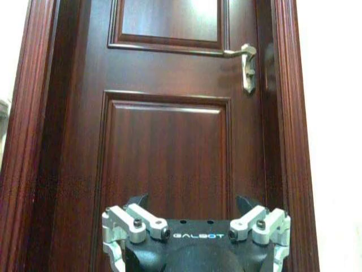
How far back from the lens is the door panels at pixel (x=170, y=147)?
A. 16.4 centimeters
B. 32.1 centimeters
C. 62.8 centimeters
C
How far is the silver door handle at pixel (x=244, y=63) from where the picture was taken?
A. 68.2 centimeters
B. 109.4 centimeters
A
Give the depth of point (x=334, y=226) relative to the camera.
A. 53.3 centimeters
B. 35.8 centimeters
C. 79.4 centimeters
A
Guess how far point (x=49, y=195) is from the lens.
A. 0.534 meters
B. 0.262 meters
A
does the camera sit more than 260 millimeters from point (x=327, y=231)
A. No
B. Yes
B
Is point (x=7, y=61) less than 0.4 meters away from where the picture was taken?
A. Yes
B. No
B
